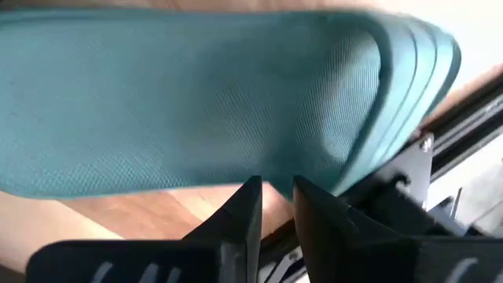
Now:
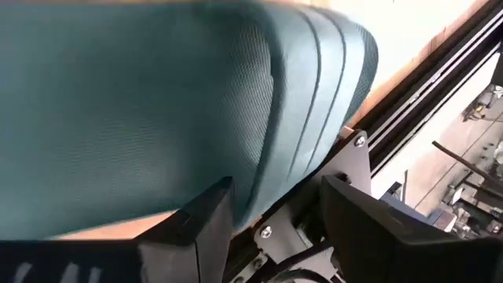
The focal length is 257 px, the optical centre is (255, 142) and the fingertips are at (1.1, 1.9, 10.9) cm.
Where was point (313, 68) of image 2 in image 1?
[410, 74]
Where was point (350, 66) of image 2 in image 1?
[438, 72]
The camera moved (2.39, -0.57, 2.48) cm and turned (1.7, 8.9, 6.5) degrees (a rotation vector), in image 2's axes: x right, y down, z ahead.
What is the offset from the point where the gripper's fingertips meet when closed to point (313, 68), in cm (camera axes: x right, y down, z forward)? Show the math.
Match in image 1: (410, 74)
Lens distortion: small
Without the rotation = (410, 74) rotated by (-1.7, -8.9, -6.5) degrees = (352, 73)
Disparity in x = 352 - 313 = 39 px
Pixels from centre = 352 - 255 = 97 px
Depth = (focal length * move right - pixels from centre * move ahead) / disparity = (257 * 2.39 - 97 * 2.48) / 39 = (614.23 - 240.56) / 39 = 373.67 / 39 = 9.6 cm
Right of the camera = (x - centre x) * depth / focal length = (313 - 255) * 9.6 / 257 = 2.2 cm
Down from the camera = (y - centre y) * depth / focal length = (68 - 142) * 9.6 / 257 = -2.8 cm
Offset = (right, down, depth) - fingertips = (2.2, -2.8, 9.6) - (1.1, 1.9, 10.9) = (1.1, -4.7, -1.3) cm
Between the fingers? no
